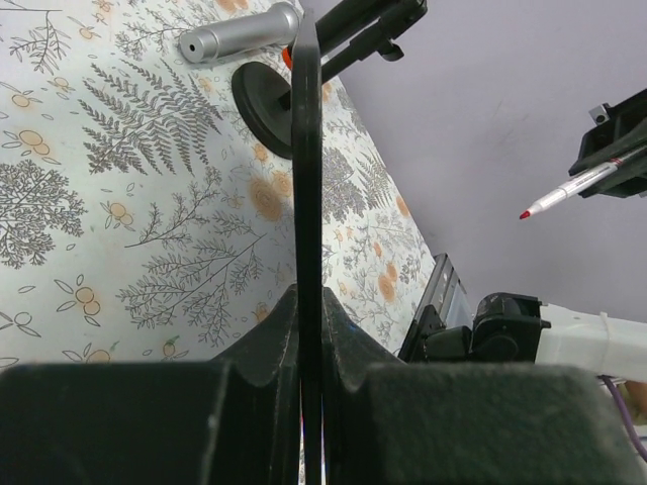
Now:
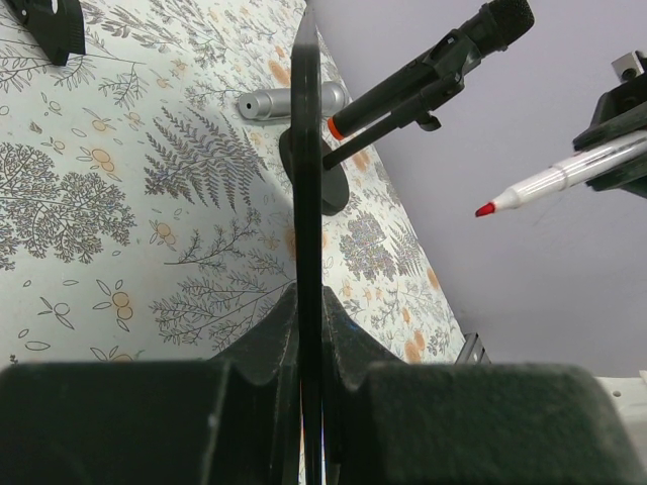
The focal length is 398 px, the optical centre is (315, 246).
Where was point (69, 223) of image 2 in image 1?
[10, 224]
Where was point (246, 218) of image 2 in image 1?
[205, 180]
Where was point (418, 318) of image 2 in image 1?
[389, 250]
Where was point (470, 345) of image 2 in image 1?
[440, 266]
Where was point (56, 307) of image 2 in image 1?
[16, 318]
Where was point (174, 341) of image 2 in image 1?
[148, 325]
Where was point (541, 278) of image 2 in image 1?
[506, 197]
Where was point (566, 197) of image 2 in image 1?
[532, 114]
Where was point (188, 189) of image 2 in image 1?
[138, 159]
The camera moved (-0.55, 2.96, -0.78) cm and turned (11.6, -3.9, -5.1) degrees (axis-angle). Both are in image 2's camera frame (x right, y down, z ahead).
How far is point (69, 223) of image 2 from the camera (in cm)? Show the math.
Match in image 1: (10, 224)
Lens distortion: small
Without the rotation = (10, 224) rotated by (-11.6, 3.9, 5.1) degrees = (50, 279)
Parallax in y = 279 - 223 = 56 px
Pixels from centre = 279 - 246 = 33 px
Depth = (focal length * move down - pixels from centre * move ahead) / parallax = (398 * 2.96 - 33 * (-0.78)) / 56 = (1178.08 - (-25.74)) / 56 = 1203.82 / 56 = 21.5 cm
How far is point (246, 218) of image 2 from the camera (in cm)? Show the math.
Match in image 1: (205, 180)
Lens distortion: small
Without the rotation = (205, 180) rotated by (-11.6, 3.9, 5.1) degrees = (238, 253)
Parallax in y = 253 - 218 = 35 px
Pixels from centre = 253 - 246 = 7 px
Depth = (focal length * move down - pixels from centre * move ahead) / parallax = (398 * 2.96 - 7 * (-0.78)) / 35 = (1178.08 - (-5.46)) / 35 = 1183.54 / 35 = 33.8 cm
